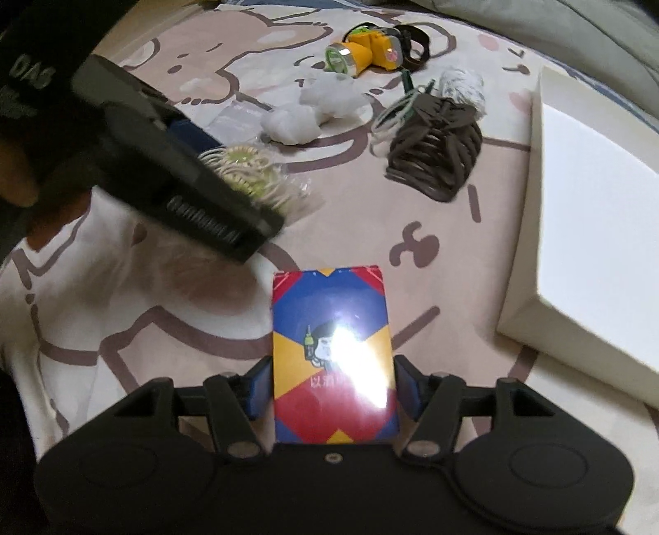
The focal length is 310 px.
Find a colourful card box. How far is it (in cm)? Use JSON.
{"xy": [333, 354], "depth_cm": 13.0}
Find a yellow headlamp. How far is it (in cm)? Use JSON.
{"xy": [366, 51], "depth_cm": 27.8}
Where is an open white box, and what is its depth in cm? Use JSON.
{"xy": [593, 230], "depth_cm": 18.6}
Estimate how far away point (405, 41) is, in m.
0.266
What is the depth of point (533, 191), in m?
0.170
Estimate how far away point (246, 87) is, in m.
0.301
